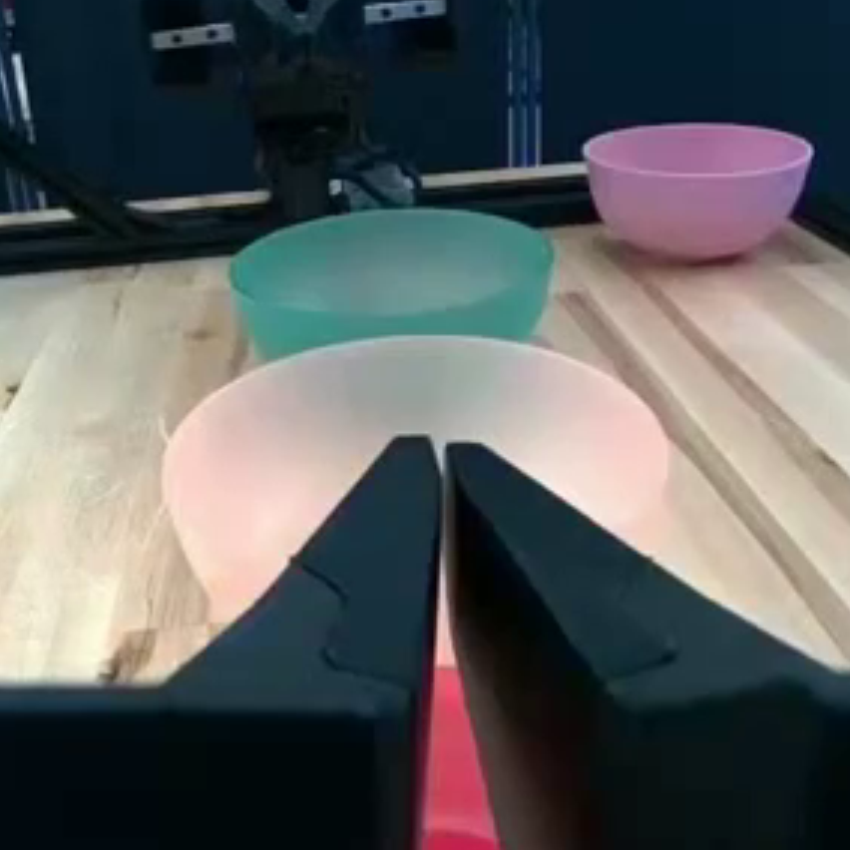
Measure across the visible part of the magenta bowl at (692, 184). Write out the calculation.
Actual size ≈ 13.3 cm
Opposite edges: (594, 191), (800, 191)
Size in pixels = 800 − 594 = 206 px
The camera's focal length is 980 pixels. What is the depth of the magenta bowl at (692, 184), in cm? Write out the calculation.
Depth = focal length × actual size ÷ size in pixels = 980 × 13.3 ÷ 206 = 63.3 cm
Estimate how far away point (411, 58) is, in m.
0.58
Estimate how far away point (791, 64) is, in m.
1.62
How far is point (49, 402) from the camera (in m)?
0.54
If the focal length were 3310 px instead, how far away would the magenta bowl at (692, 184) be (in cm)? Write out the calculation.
Depth = focal length × actual size ÷ size in pixels = 3310 × 13.3 ÷ 206 = 213.7 cm
